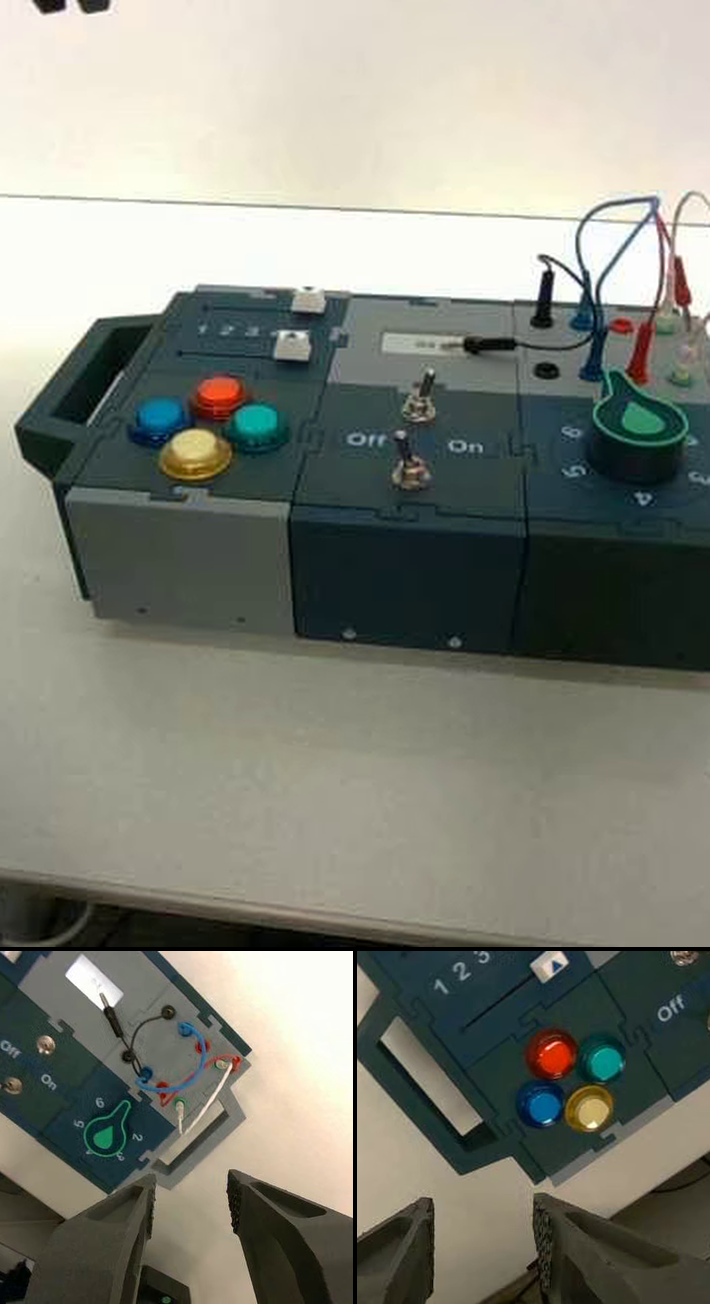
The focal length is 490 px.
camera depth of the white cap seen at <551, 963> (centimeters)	28.1
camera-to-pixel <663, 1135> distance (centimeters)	46.5
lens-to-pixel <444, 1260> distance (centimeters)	46.2
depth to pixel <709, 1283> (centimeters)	7.0
